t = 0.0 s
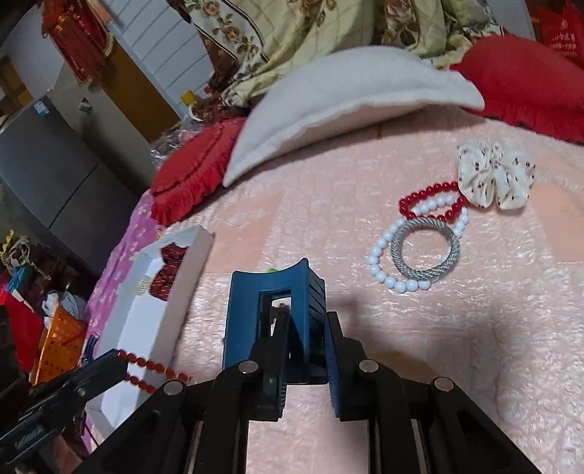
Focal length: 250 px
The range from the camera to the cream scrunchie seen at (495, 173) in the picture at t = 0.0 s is 14 centimeters.
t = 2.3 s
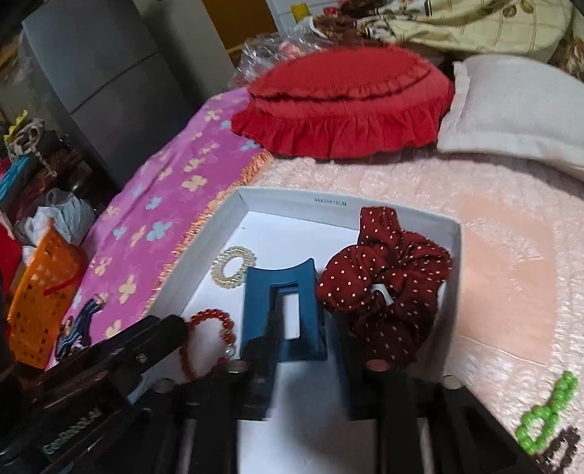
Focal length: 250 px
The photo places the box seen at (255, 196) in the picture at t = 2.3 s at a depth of 24 centimeters.
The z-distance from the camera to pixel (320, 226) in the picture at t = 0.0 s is 26 centimeters.
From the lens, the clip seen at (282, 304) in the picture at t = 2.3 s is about 17 centimeters away.
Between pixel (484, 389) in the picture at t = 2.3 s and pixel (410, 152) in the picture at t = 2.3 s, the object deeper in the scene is pixel (410, 152) in the picture at t = 2.3 s.
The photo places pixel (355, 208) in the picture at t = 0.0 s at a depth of 25 centimeters.
